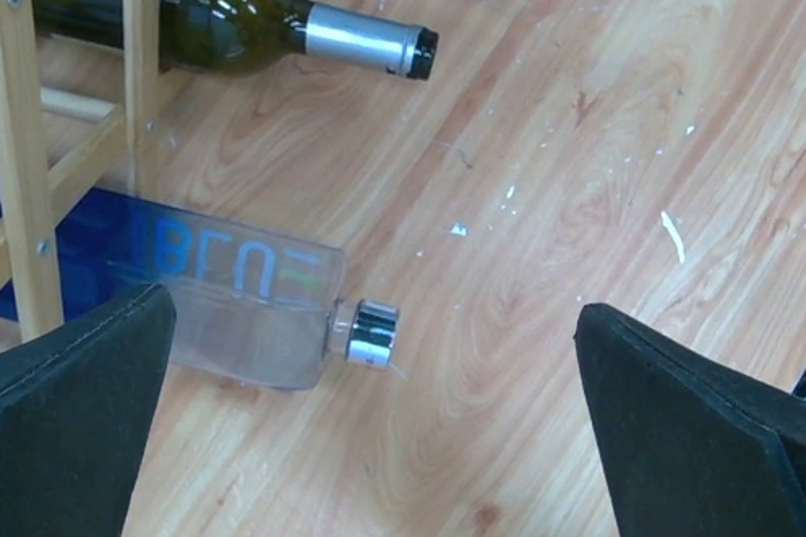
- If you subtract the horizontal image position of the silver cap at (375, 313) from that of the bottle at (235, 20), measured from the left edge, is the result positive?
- no
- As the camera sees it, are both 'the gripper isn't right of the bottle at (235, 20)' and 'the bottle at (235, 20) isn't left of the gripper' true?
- no
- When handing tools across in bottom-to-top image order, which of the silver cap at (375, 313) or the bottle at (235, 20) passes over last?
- the bottle
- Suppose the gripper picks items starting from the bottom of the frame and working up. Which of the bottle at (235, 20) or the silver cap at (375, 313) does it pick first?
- the silver cap
